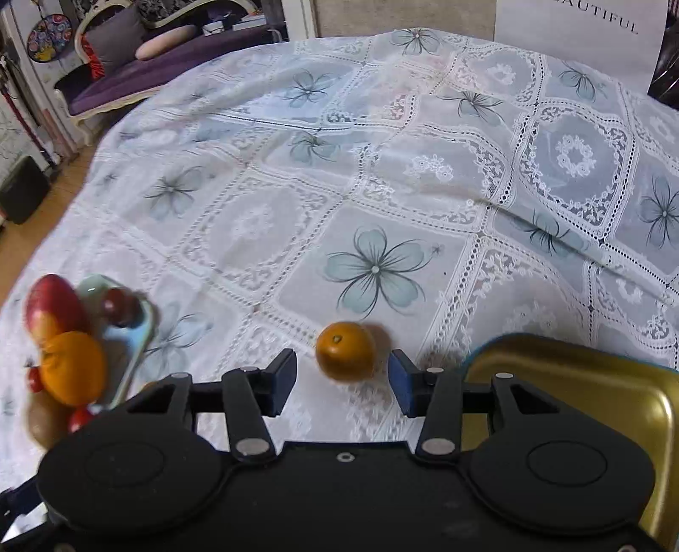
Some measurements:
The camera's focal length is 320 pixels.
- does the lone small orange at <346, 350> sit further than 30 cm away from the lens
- No.
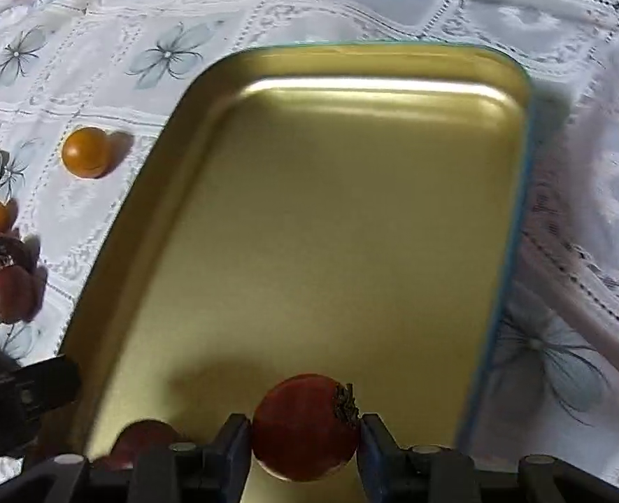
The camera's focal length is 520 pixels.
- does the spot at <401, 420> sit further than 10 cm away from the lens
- Yes.
